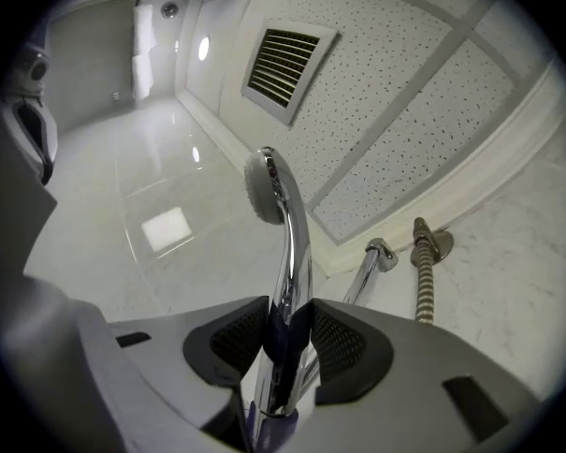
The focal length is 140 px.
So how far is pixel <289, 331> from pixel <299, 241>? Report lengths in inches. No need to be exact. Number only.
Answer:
3
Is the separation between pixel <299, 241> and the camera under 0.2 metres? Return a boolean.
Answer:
True
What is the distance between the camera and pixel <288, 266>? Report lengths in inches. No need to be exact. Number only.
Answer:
4
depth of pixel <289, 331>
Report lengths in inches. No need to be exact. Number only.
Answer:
3
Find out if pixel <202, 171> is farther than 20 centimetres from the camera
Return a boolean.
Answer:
True
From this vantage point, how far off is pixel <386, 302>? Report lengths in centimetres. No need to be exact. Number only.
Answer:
16
